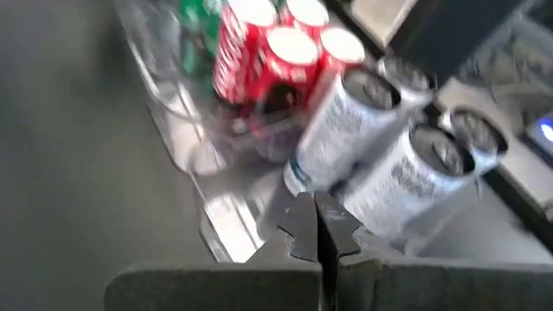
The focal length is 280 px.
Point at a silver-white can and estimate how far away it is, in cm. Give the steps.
Pixel: (465, 122)
Edge pixels: (454, 107), (497, 164)
Apparent size = sqrt((497 - 454)^2 + (164 - 107)^2) = 71 px
Actual size: about 5.7 cm
Distance = focal length * actual size / apparent size = 280 * 5.7 / 71 = 22.5 cm
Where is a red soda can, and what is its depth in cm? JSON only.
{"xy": [248, 15], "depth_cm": 29.8}
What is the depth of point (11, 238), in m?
0.232
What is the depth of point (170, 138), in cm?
32.9
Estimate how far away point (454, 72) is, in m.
1.433
